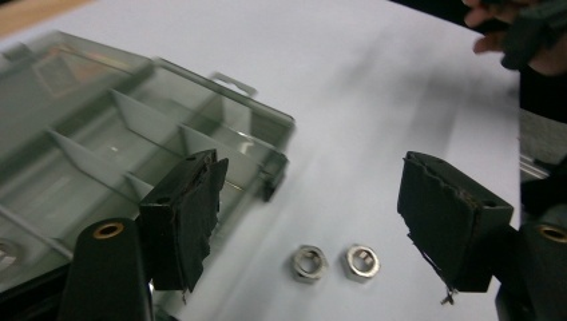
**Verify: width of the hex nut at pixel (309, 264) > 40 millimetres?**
no

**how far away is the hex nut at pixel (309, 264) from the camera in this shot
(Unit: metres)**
It's roughly 0.19 metres from the lens.

